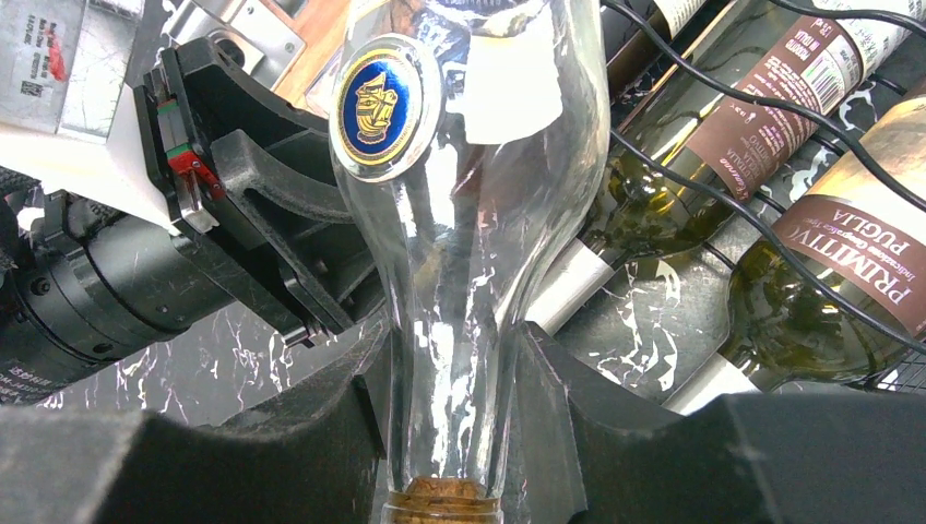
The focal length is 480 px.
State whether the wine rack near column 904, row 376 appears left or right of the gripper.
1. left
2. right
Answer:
2.
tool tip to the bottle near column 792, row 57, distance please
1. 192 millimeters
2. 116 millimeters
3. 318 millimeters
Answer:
1.
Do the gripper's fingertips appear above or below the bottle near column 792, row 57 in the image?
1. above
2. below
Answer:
2.
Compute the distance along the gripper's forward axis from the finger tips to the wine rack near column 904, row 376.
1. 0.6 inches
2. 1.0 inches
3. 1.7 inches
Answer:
2.
